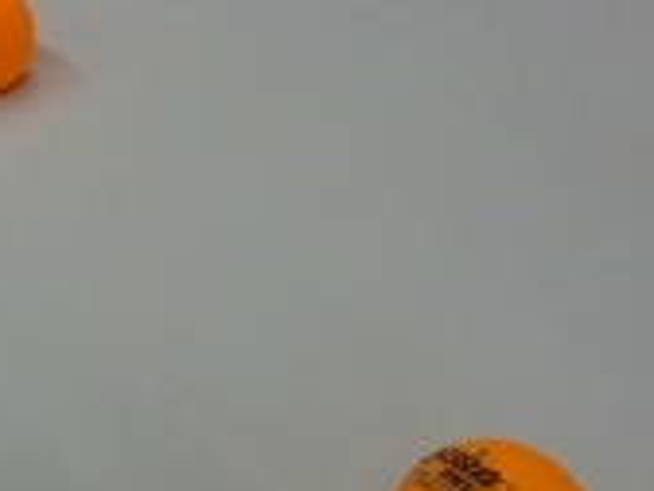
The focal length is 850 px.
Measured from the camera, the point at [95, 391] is 0.20 meters away.
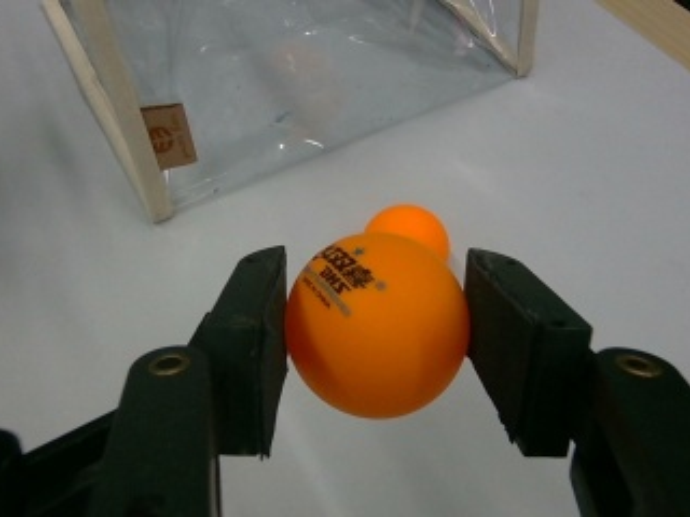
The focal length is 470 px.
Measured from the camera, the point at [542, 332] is 0.07 meters away.
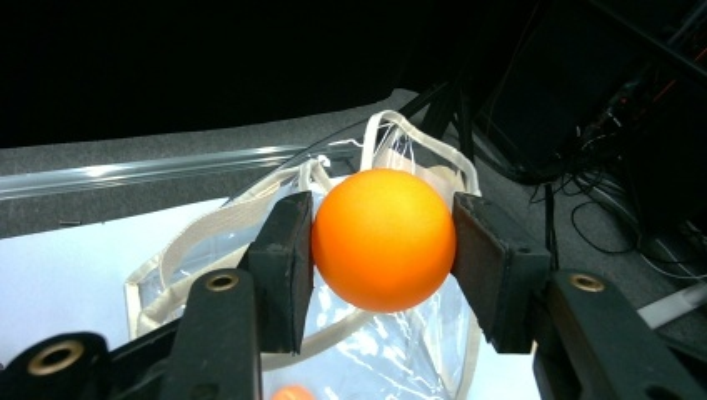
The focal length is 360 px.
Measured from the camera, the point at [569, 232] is 1.45 meters away.
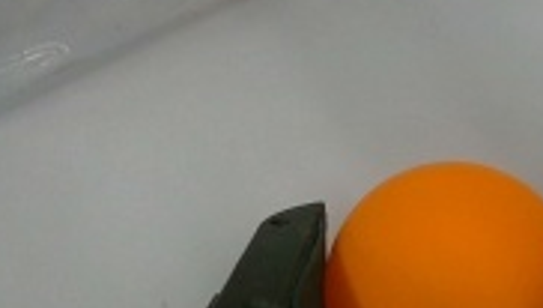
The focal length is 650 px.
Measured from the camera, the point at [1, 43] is 0.15 meters away.
